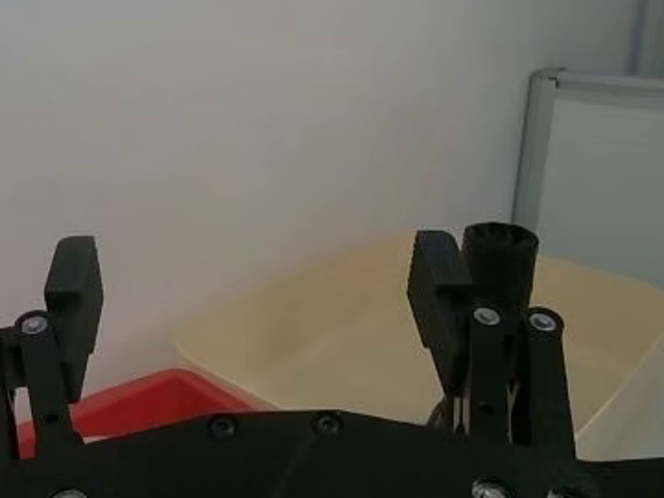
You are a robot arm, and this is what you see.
Along the camera's viewing axis, pixel (x=190, y=347) is 483 mm out.
Along the camera's viewing axis, pixel (x=201, y=72) is 460 mm out.
Along the camera's viewing axis, pixel (x=454, y=218) is 767 mm out.
Along the camera's viewing axis, pixel (x=580, y=166) is 800 mm out.
Along the camera's viewing axis, pixel (x=567, y=130) is 796 mm out.
Along the camera's viewing axis, pixel (x=616, y=393) is 480 mm out.
From the look of it, pixel (x=224, y=203) is 510 mm from the camera.
Pixel (x=567, y=130) and pixel (x=580, y=166) sit about 41 mm from each other.
